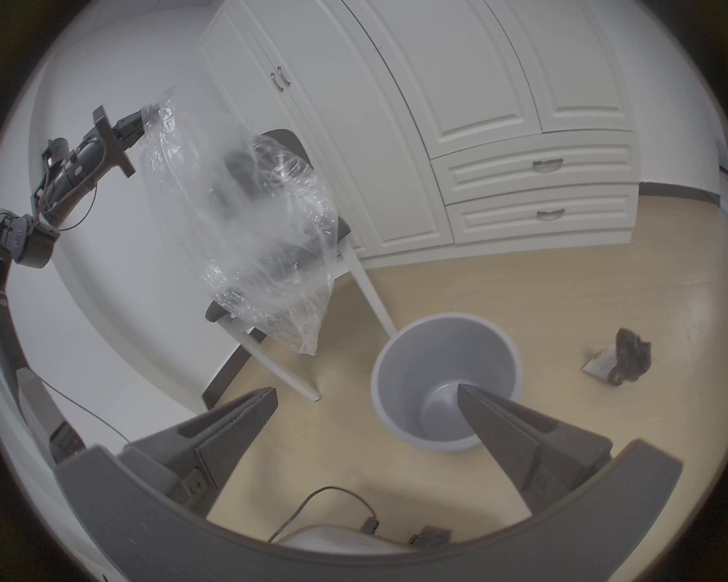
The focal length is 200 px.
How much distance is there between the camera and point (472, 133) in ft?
1.559

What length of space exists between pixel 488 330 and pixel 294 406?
2.170ft

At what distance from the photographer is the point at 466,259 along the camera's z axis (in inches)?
31.91

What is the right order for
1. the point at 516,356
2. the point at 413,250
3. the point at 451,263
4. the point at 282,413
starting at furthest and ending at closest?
the point at 413,250, the point at 451,263, the point at 282,413, the point at 516,356

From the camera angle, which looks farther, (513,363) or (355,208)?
(355,208)

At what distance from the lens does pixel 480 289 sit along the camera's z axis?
649 mm

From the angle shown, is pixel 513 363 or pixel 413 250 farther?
pixel 413 250

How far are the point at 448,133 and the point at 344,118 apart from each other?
0.391 meters

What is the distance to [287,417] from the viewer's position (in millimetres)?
595

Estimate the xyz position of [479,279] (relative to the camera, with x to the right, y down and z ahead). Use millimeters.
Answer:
(441, -48, 689)

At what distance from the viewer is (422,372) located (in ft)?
1.358

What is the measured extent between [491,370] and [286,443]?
2.072 feet

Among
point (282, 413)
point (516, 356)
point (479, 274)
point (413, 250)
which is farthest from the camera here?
point (413, 250)

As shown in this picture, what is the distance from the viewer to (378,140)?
0.622 meters

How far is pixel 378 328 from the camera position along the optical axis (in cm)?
74.1

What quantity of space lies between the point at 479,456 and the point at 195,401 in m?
1.113

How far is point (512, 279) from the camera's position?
1.985 ft

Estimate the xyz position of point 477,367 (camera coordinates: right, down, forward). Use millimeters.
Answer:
(239, 159, 362)

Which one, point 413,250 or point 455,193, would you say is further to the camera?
point 413,250

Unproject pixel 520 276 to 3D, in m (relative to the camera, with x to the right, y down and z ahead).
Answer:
(0.564, -0.055, 0.593)

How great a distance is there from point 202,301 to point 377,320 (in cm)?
88.6

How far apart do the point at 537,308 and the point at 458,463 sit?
0.481m

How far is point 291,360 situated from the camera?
0.825 meters
